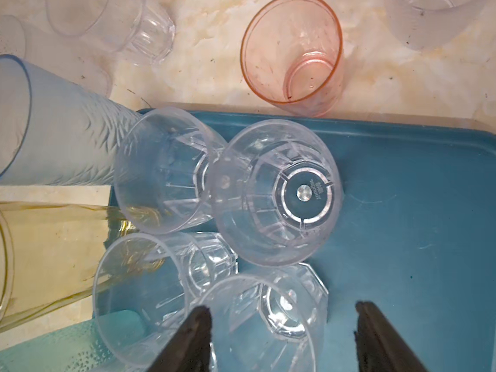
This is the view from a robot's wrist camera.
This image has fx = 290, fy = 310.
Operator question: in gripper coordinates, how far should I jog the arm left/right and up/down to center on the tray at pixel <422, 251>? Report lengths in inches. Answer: right: 4.4 and down: 2.8
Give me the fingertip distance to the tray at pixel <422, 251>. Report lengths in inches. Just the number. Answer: 7.0
